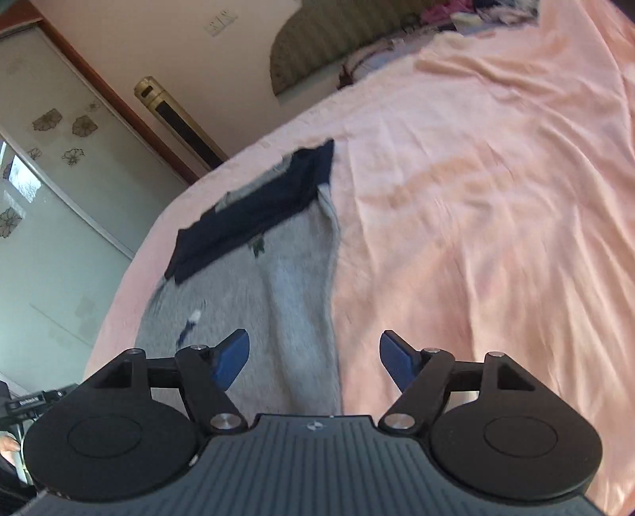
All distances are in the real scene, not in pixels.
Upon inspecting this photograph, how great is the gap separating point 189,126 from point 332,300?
1.389m

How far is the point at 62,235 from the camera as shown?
82.6 cm

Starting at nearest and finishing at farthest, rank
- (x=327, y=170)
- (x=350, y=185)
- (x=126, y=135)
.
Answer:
1. (x=350, y=185)
2. (x=327, y=170)
3. (x=126, y=135)

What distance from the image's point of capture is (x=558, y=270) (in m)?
0.144

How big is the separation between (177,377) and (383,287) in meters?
0.184

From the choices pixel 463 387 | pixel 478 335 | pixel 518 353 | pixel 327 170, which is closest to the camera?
pixel 463 387

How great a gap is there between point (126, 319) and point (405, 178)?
0.648m

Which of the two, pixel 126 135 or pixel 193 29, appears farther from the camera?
pixel 126 135

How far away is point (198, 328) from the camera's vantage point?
1.197 feet

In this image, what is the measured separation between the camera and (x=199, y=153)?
1.350m

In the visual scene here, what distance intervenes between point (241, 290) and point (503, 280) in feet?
0.957

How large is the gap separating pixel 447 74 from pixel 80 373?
1295 mm

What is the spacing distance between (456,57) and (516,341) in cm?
50.1

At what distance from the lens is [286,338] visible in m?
0.265

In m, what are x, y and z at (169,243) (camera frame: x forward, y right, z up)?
(0.687, -0.370, 0.056)

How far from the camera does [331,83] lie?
1304 mm

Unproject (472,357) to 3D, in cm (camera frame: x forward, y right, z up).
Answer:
(15.8, 9.8, -5.7)

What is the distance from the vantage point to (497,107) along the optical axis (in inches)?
11.20

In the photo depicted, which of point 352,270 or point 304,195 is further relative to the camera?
point 304,195

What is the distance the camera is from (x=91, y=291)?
0.882m

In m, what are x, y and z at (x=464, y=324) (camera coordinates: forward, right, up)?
(0.176, 0.100, -0.039)

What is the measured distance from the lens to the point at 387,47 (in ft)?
2.862

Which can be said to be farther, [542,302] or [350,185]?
[350,185]
